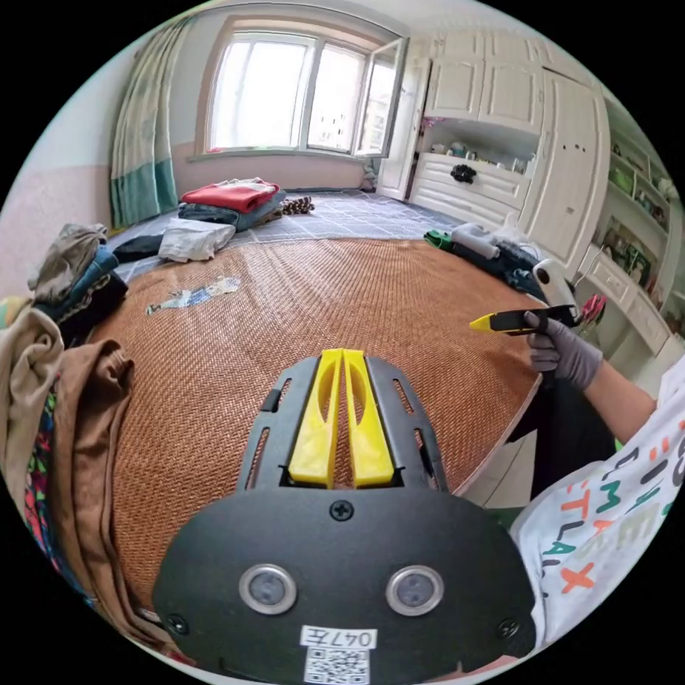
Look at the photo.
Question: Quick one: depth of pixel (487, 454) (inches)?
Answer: 11.1 inches

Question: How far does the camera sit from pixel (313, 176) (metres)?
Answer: 2.734 metres

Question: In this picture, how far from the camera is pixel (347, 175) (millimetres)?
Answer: 2970 millimetres

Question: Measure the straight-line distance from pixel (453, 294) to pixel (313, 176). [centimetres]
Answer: 332.2 centimetres

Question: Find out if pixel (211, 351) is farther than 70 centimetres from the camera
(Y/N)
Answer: N

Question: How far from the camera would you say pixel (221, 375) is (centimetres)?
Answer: 31.8 centimetres

